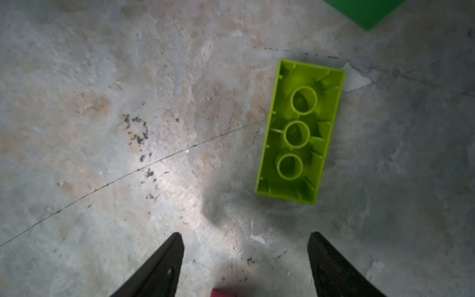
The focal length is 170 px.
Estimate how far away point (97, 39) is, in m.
0.11
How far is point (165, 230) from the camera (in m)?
0.12
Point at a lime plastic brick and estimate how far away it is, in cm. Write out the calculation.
Location: (307, 88)
Edges: (267, 125), (330, 137)
Apparent size = √((330 - 267)² + (137 - 125)²) = 64 px
Real size ≈ 3.2 cm
Distance = focal length × real size / apparent size = 170 × 3.2 / 64 = 8.5 cm
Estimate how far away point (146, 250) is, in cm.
12.3
